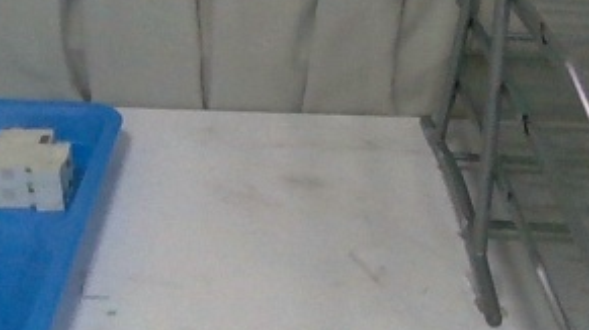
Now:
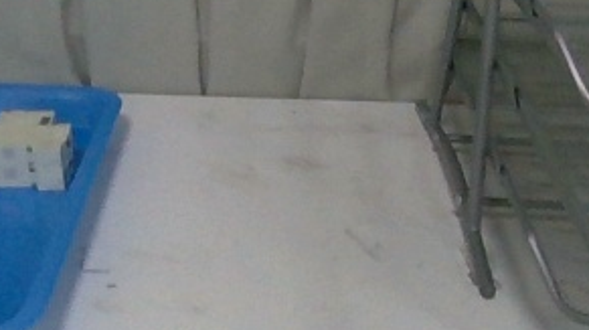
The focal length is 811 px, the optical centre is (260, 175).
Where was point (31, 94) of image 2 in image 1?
[30, 110]
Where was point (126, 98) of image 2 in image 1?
[127, 113]
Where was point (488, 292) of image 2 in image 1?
[495, 320]
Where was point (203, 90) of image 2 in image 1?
[205, 104]
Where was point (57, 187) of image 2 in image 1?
[57, 208]
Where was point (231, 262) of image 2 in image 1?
[233, 288]
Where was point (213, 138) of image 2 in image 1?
[215, 156]
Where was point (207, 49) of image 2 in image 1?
[209, 64]
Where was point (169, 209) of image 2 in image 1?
[170, 231]
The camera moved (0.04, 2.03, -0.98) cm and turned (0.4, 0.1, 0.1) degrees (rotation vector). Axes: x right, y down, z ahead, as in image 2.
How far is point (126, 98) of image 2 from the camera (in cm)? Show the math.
Match in image 1: (127, 113)
Lens distortion: small
With the camera's turn undone = (127, 113) rotated by (-0.4, -0.1, -0.1) degrees = (126, 119)
Parallax in y = 119 - 98 = 21 px
Pixels from centre = 119 - 175 = -56 px
Depth = (focal length · move down - pixels from centre · move ahead) / parallax = (811 · 2.03 - (-56) · (-0.98)) / 21 = (1646.33 - 54.88) / 21 = 1591.45 / 21 = 75.8 cm
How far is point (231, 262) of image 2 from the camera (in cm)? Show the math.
Match in image 1: (233, 288)
Lens distortion: small
With the camera's turn undone = (233, 288) rotated by (-0.4, -0.1, -0.1) degrees = (232, 294)
Parallax in y = 294 - 262 = 32 px
Pixels from centre = 294 - 175 = 119 px
Depth = (focal length · move down - pixels from centre · move ahead) / parallax = (811 · 2.03 - 119 · (-0.98)) / 32 = (1646.33 - (-116.62)) / 32 = 1762.95 / 32 = 55.1 cm
